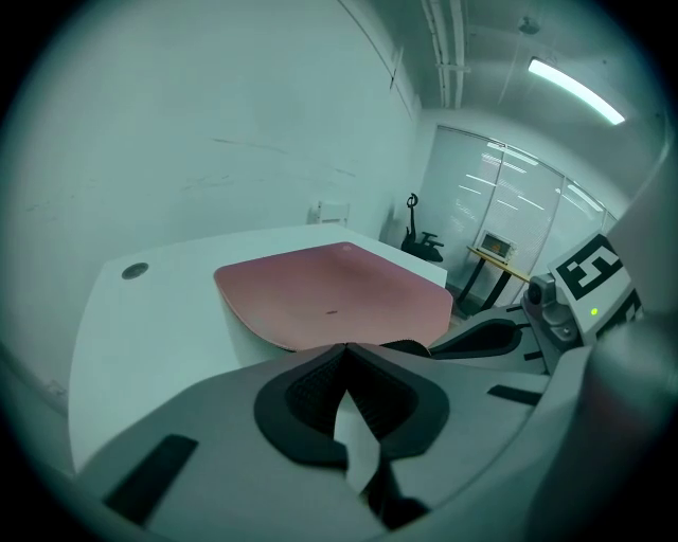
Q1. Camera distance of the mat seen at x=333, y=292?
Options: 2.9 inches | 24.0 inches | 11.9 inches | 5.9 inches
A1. 11.9 inches

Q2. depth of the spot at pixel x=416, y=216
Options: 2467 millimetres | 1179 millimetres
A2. 2467 millimetres

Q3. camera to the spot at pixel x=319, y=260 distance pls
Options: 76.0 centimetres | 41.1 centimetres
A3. 41.1 centimetres

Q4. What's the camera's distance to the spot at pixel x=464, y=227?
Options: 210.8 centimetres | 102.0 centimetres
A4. 210.8 centimetres

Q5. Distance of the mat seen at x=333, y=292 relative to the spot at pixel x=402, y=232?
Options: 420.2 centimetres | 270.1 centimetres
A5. 270.1 centimetres

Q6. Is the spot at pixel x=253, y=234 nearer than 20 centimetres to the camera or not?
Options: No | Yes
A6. No

